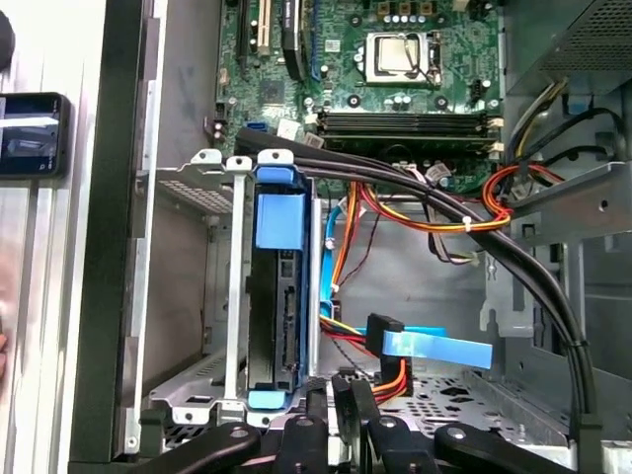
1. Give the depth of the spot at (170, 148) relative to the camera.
Roughly 10.1 in.
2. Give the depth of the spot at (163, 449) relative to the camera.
Roughly 6.7 in.
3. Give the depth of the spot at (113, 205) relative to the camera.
Roughly 6.8 in.
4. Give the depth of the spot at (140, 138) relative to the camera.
Roughly 7.1 in.
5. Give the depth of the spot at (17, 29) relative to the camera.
Roughly 14.7 in.
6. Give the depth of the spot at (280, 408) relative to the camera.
Roughly 6.9 in.
